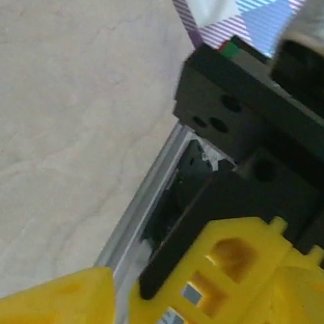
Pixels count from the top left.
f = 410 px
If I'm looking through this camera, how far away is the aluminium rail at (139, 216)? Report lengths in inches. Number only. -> 20.6
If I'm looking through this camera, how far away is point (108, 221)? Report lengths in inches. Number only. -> 18.8
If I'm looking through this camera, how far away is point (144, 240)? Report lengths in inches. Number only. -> 20.7
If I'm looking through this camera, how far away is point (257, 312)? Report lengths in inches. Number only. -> 3.9
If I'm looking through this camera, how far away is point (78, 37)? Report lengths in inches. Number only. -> 18.8
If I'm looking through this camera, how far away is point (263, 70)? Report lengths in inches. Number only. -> 4.2
